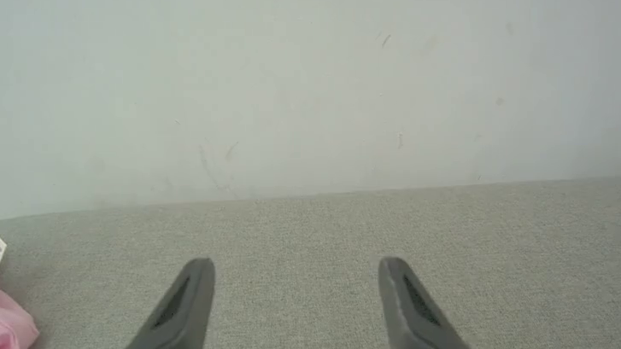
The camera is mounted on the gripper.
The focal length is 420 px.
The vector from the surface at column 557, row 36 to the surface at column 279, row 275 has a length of 44.8 centimetres.
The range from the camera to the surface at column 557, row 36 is 51.7 centimetres.
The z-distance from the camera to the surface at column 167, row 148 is 56.7 centimetres.
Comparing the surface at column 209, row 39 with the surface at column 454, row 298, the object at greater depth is the surface at column 209, row 39.
